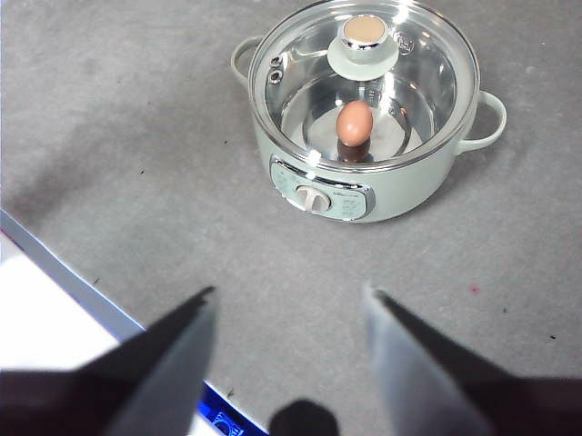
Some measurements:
From what you can see on screen, is the egg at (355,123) up or down from the pot at (393,54)?
[A] down [B] up
-> A
Is the egg narrow enough for fingers limited to a 63 millimeters opening?
[A] Yes [B] No
-> A
